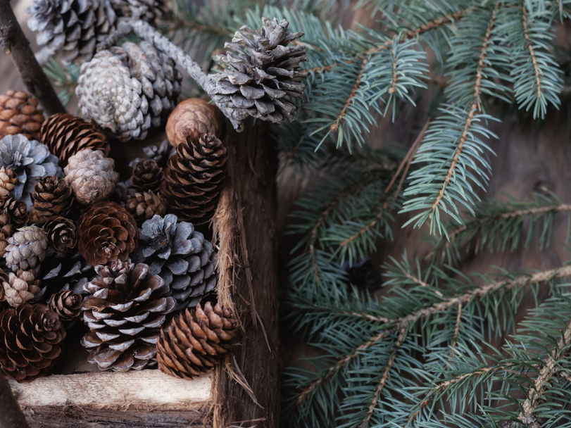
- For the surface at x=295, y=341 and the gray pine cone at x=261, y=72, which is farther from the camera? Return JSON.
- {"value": "surface at x=295, y=341"}
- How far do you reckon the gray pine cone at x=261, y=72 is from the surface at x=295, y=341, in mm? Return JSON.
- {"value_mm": 160}
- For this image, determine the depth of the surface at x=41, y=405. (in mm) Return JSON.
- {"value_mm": 320}
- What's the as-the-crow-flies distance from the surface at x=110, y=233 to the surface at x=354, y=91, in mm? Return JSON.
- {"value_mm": 127}
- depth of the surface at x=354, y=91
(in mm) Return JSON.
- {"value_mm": 362}
